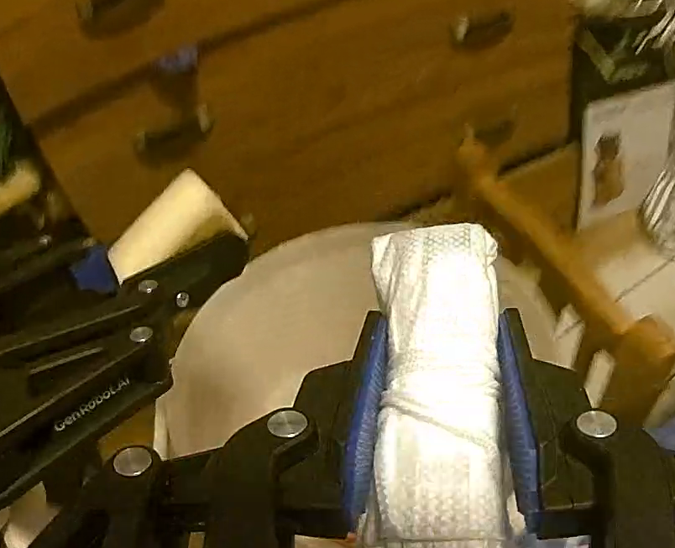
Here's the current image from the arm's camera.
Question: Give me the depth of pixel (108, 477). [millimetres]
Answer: 74

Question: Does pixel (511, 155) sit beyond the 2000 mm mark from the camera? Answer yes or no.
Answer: no

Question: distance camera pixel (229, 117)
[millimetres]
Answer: 589

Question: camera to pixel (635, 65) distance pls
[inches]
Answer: 29

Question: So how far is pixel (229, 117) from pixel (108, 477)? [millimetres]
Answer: 566

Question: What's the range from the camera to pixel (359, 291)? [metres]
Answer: 0.37

